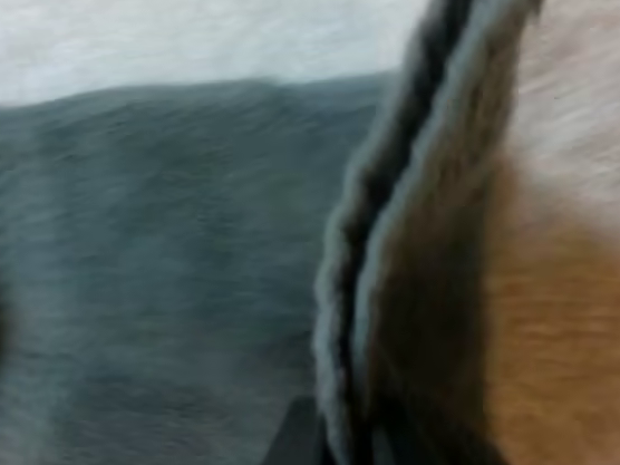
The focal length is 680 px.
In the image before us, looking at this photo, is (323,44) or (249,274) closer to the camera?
(249,274)

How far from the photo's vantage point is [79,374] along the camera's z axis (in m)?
0.170

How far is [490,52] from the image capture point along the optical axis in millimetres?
147

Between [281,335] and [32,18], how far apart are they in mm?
143

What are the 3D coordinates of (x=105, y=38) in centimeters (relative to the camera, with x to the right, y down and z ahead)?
(-6.6, -6.2, 22.0)

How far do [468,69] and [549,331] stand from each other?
0.059 m

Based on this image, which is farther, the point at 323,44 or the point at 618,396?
the point at 323,44

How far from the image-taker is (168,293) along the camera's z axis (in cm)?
16.6

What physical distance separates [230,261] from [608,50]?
0.117m

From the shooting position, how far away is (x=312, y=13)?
205mm

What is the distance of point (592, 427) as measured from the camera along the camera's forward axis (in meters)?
0.144

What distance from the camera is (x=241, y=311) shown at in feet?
0.533

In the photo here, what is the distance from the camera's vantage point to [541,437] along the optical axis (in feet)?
0.476

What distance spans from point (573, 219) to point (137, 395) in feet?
0.358

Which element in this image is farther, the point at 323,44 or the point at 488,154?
the point at 323,44

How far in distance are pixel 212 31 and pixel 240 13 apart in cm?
1.0

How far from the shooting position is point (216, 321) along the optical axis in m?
0.163

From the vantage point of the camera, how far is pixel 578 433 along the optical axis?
0.144 metres

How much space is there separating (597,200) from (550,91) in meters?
0.026

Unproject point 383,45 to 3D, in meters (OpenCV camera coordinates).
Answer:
(0.021, -0.055, 0.199)

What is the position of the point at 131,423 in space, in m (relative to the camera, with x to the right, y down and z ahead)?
(-0.043, 0.046, 0.166)
